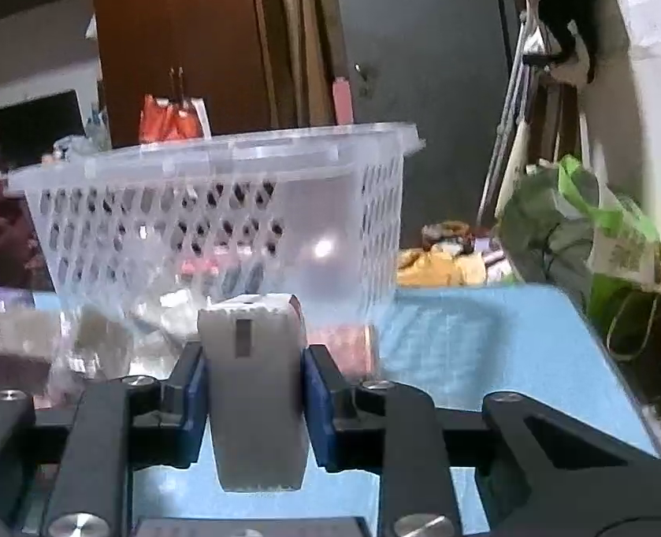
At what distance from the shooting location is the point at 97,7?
2420mm

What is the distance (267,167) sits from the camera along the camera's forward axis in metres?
0.305

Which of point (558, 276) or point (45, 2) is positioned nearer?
point (558, 276)

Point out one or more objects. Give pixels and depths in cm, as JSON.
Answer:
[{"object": "grey box", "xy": [255, 384], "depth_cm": 12.2}, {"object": "basket", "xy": [216, 203], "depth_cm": 33.4}]

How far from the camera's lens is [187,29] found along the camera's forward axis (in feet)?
7.872

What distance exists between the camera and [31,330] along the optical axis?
261 mm

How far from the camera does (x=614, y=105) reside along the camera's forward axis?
48.58 inches

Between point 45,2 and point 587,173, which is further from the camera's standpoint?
point 45,2

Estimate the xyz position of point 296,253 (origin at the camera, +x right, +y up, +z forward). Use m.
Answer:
(-0.019, 0.009, 0.332)

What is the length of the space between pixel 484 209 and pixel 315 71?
122.4cm

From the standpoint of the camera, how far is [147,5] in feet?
7.829

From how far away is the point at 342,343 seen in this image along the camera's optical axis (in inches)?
12.42

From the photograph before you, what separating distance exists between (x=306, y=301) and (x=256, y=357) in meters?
0.221

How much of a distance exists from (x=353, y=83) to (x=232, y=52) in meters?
0.610

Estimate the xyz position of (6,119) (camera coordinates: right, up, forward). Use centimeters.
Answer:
(-186.1, 84.6, 294.6)

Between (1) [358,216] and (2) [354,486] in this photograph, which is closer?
(2) [354,486]

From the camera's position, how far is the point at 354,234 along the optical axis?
338mm

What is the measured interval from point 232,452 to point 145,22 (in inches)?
105.86
